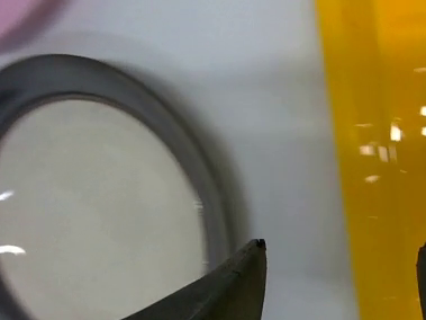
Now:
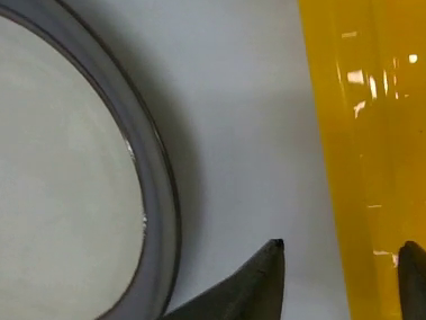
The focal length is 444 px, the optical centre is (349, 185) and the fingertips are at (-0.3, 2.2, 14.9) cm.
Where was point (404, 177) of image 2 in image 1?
[405, 222]
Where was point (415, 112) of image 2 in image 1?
[413, 164]
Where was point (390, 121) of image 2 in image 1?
[394, 168]
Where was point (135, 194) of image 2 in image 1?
[197, 242]
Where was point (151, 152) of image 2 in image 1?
[216, 209]
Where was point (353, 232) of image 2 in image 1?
[366, 265]
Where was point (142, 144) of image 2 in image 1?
[210, 203]
